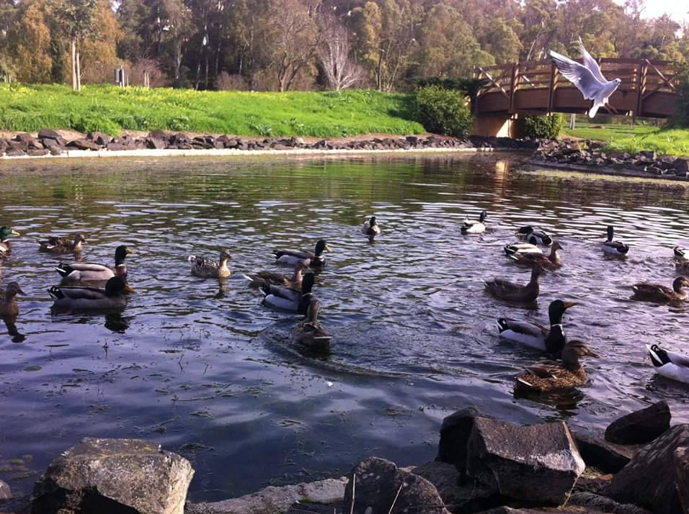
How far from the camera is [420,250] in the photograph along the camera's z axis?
45.9 feet

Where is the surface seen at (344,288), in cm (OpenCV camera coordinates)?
(1, 50, 1082)

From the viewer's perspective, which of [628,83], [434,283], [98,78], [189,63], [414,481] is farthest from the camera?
[189,63]

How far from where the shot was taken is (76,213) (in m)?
17.0

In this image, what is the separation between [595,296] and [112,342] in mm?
7465

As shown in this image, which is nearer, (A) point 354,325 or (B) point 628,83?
(A) point 354,325

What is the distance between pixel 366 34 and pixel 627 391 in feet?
232

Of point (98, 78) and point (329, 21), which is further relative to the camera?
point (329, 21)

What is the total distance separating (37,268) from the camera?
38.0 feet

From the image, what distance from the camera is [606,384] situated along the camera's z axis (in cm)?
736

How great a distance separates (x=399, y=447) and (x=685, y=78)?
1818 inches

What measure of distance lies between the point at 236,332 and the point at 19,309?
317 centimetres

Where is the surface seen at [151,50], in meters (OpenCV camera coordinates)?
(-19.97, -21.45, 69.96)

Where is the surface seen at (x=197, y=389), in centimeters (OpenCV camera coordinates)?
(-146, 131, 666)

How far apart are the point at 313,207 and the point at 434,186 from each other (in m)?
8.47

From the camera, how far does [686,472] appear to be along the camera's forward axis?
3.46 meters

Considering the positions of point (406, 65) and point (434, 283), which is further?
point (406, 65)

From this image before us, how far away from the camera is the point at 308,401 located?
6487 mm

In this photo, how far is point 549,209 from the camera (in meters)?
21.1

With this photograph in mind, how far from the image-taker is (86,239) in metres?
13.9

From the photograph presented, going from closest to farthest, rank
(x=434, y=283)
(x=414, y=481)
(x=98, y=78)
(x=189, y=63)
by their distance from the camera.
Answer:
(x=414, y=481)
(x=434, y=283)
(x=98, y=78)
(x=189, y=63)

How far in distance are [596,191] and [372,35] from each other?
5092cm

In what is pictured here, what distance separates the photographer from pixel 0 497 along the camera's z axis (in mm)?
4207
